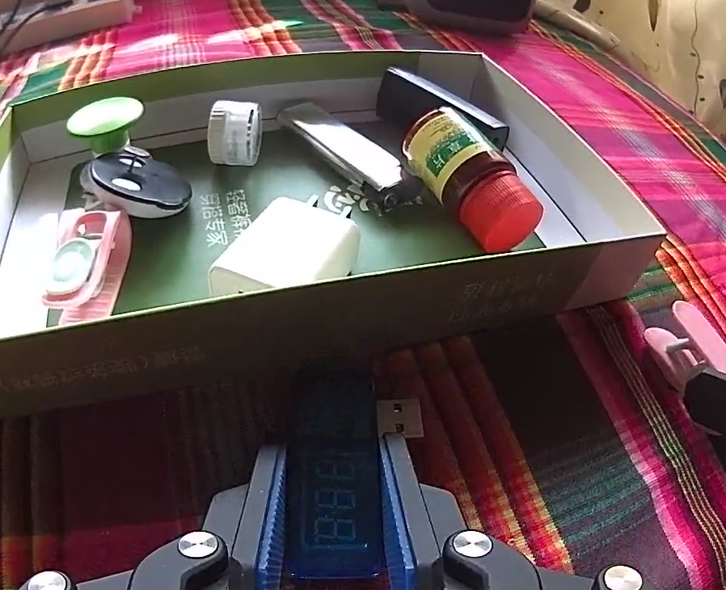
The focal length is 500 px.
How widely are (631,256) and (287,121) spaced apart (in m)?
0.16

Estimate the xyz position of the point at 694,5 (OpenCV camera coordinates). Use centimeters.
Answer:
(40.6, -35.3, 42.8)

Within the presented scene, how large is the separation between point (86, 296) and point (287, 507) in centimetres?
8.1

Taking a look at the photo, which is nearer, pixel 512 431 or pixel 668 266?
pixel 512 431

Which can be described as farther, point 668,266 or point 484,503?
point 668,266

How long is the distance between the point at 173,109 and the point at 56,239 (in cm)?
8.4

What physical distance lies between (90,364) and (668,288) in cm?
22.0

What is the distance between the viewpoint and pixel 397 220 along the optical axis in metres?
0.19

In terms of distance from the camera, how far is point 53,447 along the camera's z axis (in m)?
0.12

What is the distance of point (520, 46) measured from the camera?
38.6cm

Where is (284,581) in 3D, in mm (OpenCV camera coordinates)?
(-18, 69, 104)

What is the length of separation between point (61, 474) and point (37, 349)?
0.125ft

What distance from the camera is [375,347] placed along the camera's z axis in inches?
5.77

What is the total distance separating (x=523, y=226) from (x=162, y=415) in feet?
0.45

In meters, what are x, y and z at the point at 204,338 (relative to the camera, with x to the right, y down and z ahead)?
(-0.039, 0.011, 0.119)

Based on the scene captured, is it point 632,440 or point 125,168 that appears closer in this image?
point 632,440

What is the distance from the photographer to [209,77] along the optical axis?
20.7 centimetres

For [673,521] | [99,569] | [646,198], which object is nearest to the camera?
[99,569]

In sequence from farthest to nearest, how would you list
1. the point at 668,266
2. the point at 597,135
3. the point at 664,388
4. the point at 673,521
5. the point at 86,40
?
the point at 86,40 → the point at 597,135 → the point at 668,266 → the point at 664,388 → the point at 673,521

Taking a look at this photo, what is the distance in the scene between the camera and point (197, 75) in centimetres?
20.5

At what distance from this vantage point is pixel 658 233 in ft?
0.51

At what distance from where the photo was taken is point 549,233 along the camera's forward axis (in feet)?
0.66

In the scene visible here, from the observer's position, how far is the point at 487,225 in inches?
6.72
